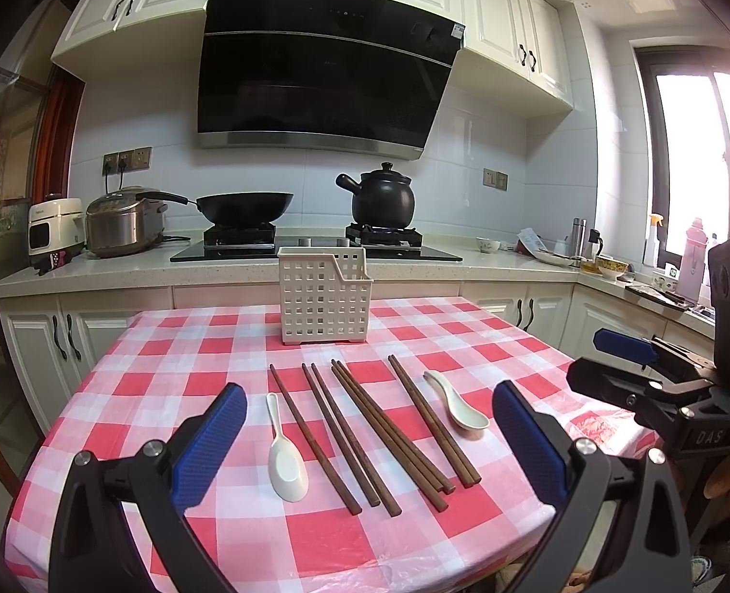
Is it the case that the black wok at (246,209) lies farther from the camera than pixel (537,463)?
Yep.
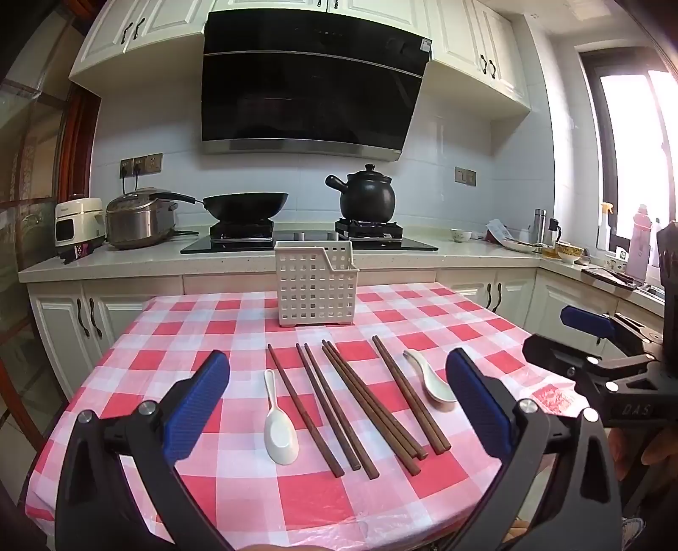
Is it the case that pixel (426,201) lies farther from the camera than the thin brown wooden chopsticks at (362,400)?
Yep.
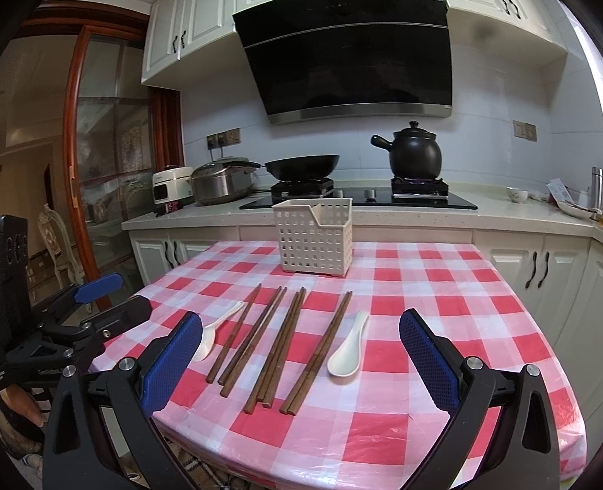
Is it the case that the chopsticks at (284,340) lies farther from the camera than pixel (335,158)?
Nope.
